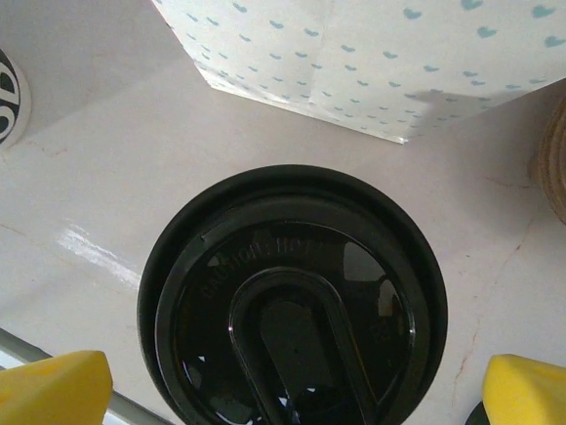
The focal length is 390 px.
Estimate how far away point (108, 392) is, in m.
0.094
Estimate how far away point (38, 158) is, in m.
0.211
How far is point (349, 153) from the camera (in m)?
0.211
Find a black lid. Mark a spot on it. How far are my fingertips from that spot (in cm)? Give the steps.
Where the fingertips would meet: at (297, 371), depth ≈ 9.4 cm
Black lid: at (292, 310), depth ≈ 9.4 cm
Forward = object depth − fingertip depth = 9.4 − 9.4 = 0.0 cm
Right of the fingertips ≈ -0.1 cm
Down from the fingertips ≈ -1.5 cm
Distance = √(forward² + right² + down²) = √(0.0² + (-0.1)² + (-1.5)²) = 1.5 cm
